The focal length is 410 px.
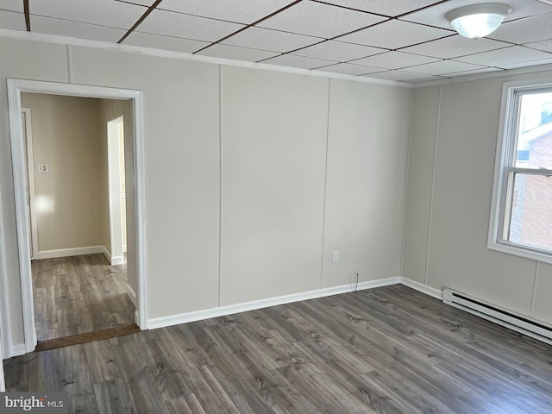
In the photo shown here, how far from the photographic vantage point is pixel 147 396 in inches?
109

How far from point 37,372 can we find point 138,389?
805 millimetres

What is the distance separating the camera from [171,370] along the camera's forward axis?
310 cm

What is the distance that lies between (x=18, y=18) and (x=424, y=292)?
4.64 m

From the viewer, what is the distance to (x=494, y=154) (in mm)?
4078

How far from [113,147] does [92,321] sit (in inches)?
104

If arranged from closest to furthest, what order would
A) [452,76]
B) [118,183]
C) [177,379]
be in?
[177,379] < [452,76] < [118,183]

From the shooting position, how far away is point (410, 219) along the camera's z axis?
5.05 m

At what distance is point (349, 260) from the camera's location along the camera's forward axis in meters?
4.83

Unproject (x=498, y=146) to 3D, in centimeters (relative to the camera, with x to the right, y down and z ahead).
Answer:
(217, -59, 403)

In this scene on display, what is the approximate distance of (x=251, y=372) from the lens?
10.2 feet

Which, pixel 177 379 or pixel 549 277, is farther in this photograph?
pixel 549 277

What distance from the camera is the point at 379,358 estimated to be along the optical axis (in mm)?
3361

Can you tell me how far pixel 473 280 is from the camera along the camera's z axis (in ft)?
14.3

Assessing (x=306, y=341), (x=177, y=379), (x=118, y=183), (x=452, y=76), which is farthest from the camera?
(x=118, y=183)

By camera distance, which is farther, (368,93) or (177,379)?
(368,93)

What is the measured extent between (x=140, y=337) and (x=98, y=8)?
2.59 m

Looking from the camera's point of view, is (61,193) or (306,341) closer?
(306,341)

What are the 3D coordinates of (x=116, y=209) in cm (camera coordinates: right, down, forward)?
(-224, 3, 579)

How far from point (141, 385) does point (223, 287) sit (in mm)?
1346

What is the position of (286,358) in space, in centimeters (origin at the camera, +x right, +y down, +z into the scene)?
(9, 122, 333)

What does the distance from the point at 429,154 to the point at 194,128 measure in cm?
271

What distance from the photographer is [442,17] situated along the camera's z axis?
7.72 ft
